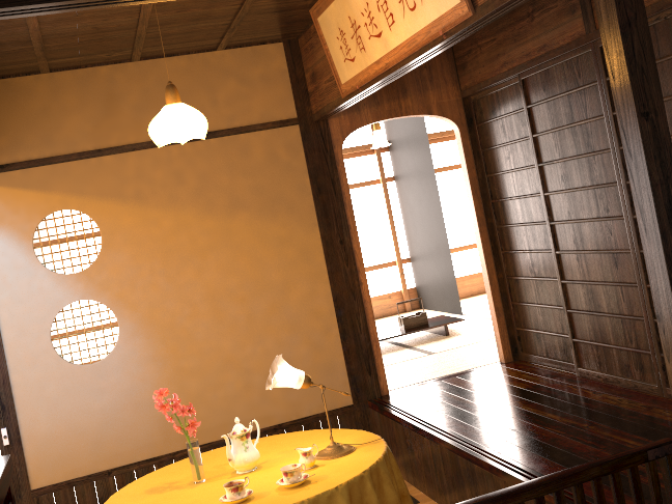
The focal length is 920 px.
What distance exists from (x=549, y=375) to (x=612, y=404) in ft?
3.43

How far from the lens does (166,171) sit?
622cm

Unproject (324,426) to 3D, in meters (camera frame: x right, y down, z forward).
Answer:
(-0.08, 1.21, 6.48)

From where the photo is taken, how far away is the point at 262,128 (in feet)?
20.9

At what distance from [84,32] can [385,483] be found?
2985 mm

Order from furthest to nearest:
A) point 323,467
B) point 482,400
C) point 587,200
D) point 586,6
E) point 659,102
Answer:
point 482,400, point 587,200, point 586,6, point 323,467, point 659,102

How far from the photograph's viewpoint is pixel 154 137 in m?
5.99

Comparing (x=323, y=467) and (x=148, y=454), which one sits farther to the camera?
(x=148, y=454)

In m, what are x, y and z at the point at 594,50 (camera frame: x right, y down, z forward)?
(1.43, -1.11, 4.94)

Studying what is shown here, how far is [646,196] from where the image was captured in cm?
277

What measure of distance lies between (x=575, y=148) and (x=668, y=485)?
3.02 metres

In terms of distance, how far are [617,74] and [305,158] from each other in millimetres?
3834

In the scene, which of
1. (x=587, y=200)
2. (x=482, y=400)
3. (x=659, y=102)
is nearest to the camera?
(x=659, y=102)

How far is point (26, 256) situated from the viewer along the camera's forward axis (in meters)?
6.01

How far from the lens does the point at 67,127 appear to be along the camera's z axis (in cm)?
607

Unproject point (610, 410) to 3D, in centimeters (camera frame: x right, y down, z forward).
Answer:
(150, 86, 500)

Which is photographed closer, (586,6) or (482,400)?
(586,6)

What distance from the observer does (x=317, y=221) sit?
21.2 feet

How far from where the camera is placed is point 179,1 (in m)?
4.87

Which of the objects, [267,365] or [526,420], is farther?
[267,365]

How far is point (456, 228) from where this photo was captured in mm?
15826

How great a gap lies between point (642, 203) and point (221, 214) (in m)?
3.92

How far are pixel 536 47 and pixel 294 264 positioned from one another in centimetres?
222
